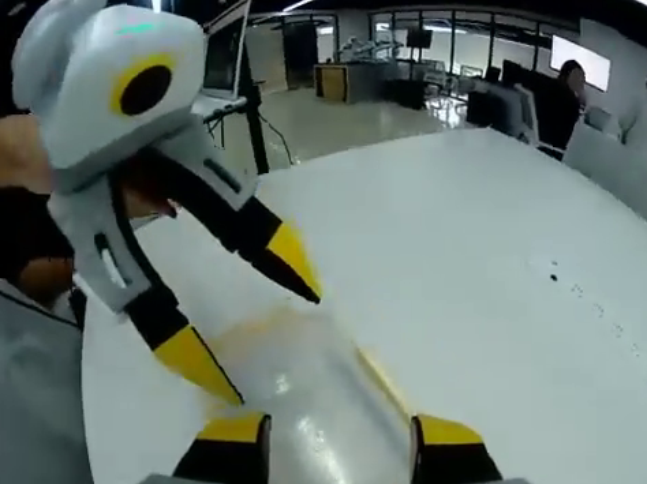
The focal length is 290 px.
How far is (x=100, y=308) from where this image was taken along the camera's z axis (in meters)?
0.317

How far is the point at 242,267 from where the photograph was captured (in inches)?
13.91

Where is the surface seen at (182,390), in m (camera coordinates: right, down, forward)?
(-0.138, 0.137, 0.224)

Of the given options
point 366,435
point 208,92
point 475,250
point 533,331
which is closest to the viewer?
point 366,435

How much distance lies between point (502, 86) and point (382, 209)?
155.16 inches

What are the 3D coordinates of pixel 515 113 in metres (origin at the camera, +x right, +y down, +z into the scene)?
(2.459, -1.792, 2.899)

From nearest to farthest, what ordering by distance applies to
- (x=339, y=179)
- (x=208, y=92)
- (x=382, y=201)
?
(x=382, y=201) < (x=339, y=179) < (x=208, y=92)

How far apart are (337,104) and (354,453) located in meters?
5.060

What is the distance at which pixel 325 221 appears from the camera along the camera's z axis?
0.419 metres

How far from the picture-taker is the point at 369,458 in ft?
0.556

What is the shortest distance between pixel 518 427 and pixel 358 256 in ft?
0.858

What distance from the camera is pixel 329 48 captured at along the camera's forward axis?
14.853 feet

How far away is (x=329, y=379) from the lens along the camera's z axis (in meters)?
0.228

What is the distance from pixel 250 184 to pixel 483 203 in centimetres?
42.8

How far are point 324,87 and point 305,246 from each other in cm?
506.5

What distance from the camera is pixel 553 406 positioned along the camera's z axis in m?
0.168

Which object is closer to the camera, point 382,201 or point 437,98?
point 382,201

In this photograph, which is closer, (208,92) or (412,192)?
(412,192)

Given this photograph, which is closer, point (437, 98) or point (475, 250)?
point (475, 250)

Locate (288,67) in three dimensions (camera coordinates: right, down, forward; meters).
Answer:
(-0.713, -3.500, 4.933)

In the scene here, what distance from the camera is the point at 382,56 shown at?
13.819 ft

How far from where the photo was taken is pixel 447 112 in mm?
4043

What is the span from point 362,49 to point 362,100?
3.402 ft
